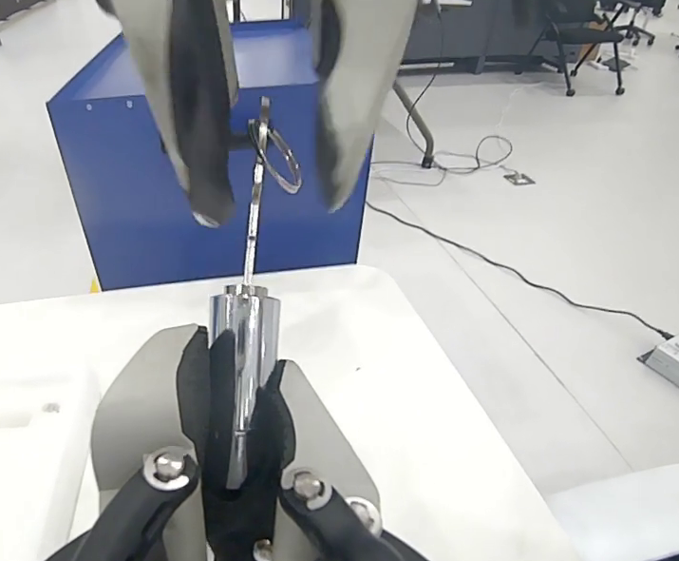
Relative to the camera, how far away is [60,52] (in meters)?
4.712

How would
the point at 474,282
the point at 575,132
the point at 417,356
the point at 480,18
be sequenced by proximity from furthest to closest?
the point at 480,18
the point at 575,132
the point at 474,282
the point at 417,356

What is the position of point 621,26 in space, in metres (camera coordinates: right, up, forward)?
(2.757, 2.483, 5.409)

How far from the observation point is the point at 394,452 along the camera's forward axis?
40.6 centimetres

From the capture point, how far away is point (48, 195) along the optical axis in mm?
2171

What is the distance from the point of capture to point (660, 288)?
1903 millimetres

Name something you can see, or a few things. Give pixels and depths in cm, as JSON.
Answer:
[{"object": "lock", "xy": [247, 340], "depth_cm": 11.0}]

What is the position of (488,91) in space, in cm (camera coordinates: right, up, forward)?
(112.0, 142.7, 407.6)

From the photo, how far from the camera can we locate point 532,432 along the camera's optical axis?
125.8 cm

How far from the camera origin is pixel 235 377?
10.6 cm

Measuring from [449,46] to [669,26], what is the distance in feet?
9.671

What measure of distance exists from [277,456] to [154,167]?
0.574 m

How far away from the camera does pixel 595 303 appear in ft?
5.853

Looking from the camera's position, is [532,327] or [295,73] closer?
[295,73]

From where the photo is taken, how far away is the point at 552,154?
2.997 m

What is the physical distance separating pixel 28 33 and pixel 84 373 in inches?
266.64

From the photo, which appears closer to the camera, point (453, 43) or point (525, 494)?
point (525, 494)

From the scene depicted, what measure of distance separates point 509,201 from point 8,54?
558.4 cm
